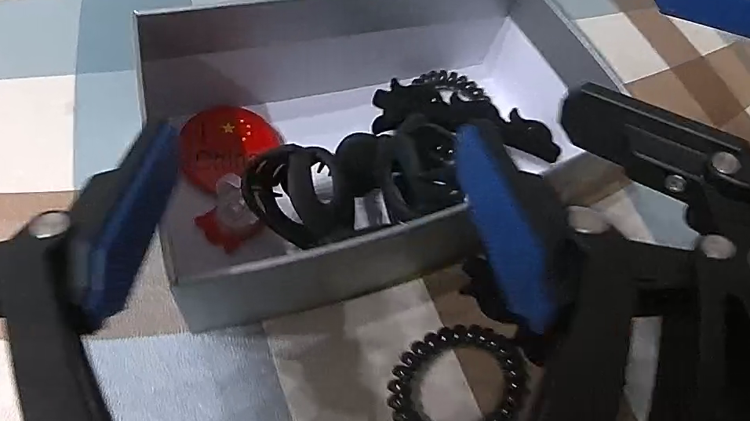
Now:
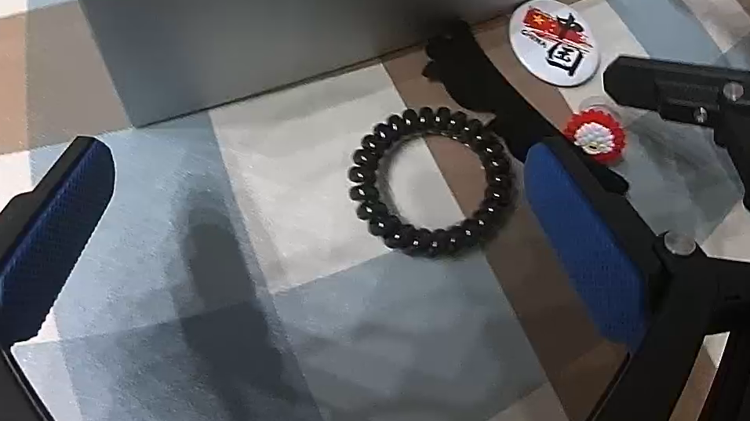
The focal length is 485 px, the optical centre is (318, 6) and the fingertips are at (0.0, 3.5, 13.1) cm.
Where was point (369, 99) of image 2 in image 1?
[409, 314]
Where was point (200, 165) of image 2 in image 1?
[254, 373]
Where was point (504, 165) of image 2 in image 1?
[521, 374]
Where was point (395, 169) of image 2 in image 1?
[427, 376]
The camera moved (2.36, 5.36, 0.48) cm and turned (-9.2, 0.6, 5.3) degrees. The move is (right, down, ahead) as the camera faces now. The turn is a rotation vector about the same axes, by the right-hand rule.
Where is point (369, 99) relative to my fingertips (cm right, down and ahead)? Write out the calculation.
Match in image 1: (409, 314)
Lens distortion: too large to triangulate
Depth by eye ≈ 16.4 cm
Right of the camera = (x − centre x) × depth ÷ focal length = (369 − 318) × 16.4 ÷ 485 = 1.7 cm
Down from the camera = (y − centre y) × depth ÷ focal length = (99 − 6) × 16.4 ÷ 485 = 3.1 cm
Offset = (right, down, depth) − fingertips = (1.7, 3.1, 16.4) − (0.0, 3.5, 13.1) = (1.7, -0.4, 3.3) cm
Would closing now pinch that exact spot? no
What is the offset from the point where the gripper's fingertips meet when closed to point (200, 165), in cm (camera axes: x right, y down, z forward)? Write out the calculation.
Match in image 1: (254, 373)
Lens distortion: too large to triangulate
Depth by eye ≈ 14.1 cm
Right of the camera ≈ -3.6 cm
Down from the camera ≈ 4.9 cm
Offset = (right, down, depth) − fingertips = (-3.6, 4.9, 14.1) − (0.0, 3.5, 13.1) = (-3.6, 1.4, 1.0) cm
Would closing now pinch that exact spot? maybe
